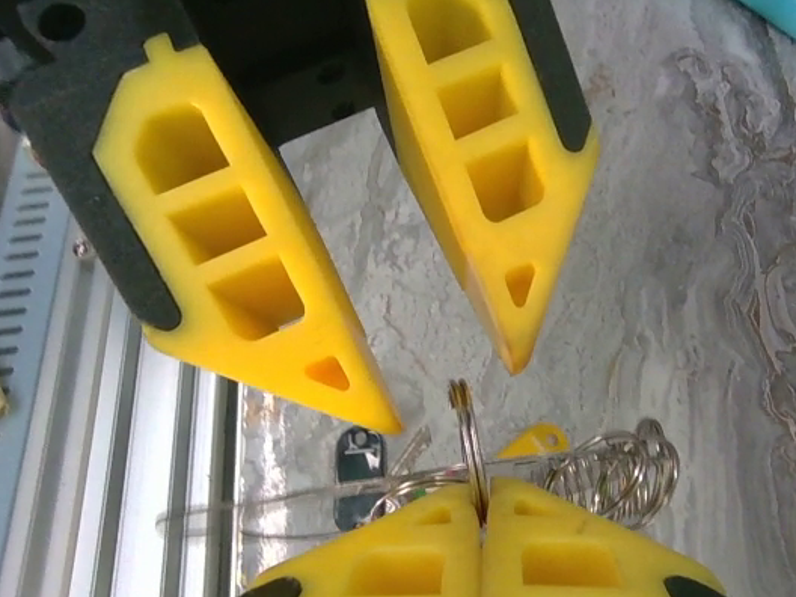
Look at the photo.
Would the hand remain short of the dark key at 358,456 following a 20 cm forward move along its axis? no
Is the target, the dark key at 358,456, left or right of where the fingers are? left
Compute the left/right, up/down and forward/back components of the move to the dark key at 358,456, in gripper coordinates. 5.4 cm left, 11.2 cm down and 14.3 cm forward
